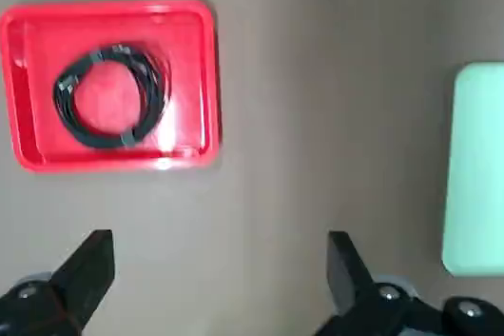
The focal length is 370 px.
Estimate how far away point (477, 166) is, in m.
0.65
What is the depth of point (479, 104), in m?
0.63
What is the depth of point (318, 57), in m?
0.62
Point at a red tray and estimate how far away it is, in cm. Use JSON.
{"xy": [203, 88], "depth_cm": 61.9}
